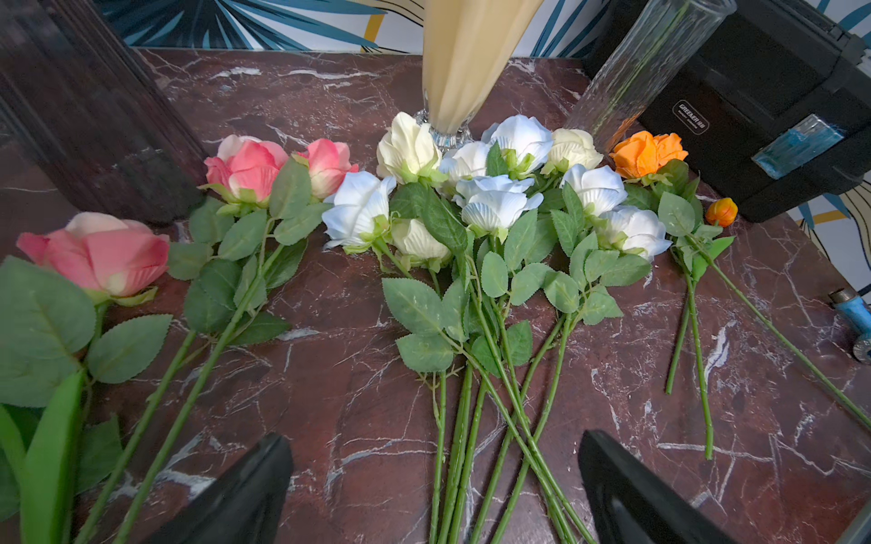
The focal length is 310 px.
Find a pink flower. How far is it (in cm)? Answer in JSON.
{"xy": [107, 254], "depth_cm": 21.7}
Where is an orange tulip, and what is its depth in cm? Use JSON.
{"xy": [642, 153], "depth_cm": 42.7}
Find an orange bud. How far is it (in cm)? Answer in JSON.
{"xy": [721, 214], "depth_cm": 46.2}
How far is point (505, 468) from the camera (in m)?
0.260
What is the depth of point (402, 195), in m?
0.315
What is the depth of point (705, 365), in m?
0.359
